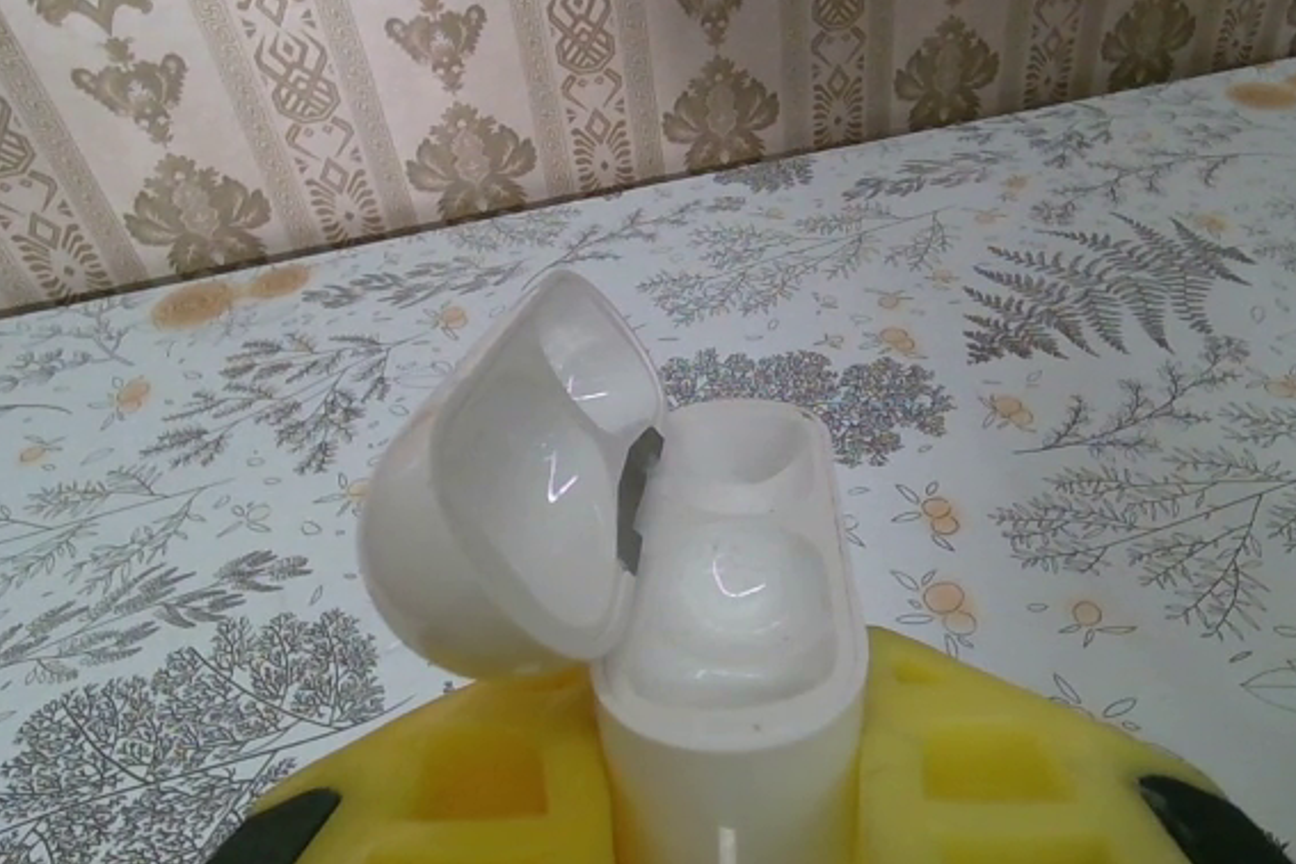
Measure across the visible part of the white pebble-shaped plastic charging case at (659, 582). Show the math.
Actual size: about 4.3 cm
Edge pixels: (460, 368), (850, 788)
Apparent size = sqrt((850 - 460)^2 + (788 - 368)^2) = 573 px
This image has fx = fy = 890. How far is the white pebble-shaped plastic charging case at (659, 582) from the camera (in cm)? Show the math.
Depth = focal length * actual size / apparent size = 890 * 4.3 / 573 = 6.7 cm
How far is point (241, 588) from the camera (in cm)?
30.2
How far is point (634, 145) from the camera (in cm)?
50.7
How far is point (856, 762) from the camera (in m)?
0.064
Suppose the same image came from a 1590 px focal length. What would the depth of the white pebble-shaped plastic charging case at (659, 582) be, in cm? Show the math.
Depth = focal length * actual size / apparent size = 1590 * 4.3 / 573 = 11.9 cm
